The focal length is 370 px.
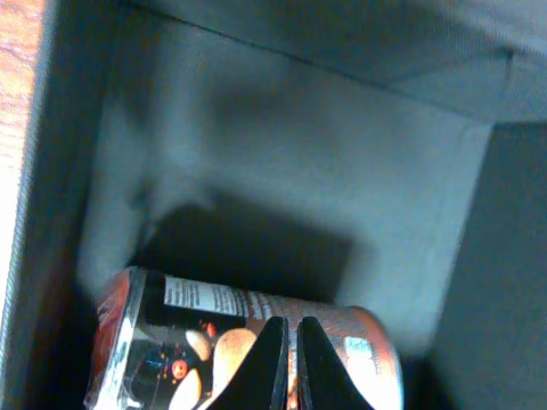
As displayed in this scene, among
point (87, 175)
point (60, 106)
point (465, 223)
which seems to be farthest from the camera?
point (465, 223)

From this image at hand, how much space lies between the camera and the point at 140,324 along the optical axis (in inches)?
4.31

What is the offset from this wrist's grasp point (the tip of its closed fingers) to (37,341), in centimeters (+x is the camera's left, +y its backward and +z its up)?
(7.2, -1.5, -0.6)

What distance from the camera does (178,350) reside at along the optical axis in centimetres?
11.1

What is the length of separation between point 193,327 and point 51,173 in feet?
0.19

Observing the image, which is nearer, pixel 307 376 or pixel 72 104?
pixel 307 376

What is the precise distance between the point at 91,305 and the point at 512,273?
0.19 metres

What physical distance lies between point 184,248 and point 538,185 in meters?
0.16

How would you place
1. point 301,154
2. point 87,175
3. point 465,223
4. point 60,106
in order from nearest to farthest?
point 60,106 < point 87,175 < point 301,154 < point 465,223

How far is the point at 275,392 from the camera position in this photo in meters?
0.07

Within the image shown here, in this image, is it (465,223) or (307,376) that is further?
(465,223)

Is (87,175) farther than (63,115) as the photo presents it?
Yes

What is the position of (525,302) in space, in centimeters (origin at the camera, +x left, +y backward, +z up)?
(-11.5, -16.1, -4.4)

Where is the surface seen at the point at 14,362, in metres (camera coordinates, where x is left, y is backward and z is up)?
(0.062, -0.091, -0.038)

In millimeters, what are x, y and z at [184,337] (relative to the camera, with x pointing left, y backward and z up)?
(27, -112, -40)

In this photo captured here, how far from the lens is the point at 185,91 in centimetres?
15.5

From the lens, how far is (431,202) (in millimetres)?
197

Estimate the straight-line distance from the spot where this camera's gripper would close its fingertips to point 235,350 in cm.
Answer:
2.9

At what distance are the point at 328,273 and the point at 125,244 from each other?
97 mm

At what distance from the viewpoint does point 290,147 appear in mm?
172

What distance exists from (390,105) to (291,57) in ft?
0.18

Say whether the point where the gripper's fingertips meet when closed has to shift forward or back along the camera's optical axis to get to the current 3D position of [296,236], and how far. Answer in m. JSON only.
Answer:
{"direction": "forward", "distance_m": 0.085}

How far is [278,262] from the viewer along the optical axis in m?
0.18

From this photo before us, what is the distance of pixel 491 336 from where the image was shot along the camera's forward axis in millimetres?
176

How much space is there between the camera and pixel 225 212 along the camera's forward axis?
0.17m

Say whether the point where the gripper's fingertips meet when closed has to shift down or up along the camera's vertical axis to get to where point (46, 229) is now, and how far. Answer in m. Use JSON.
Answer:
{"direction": "up", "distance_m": 0.027}

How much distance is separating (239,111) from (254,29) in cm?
3.4
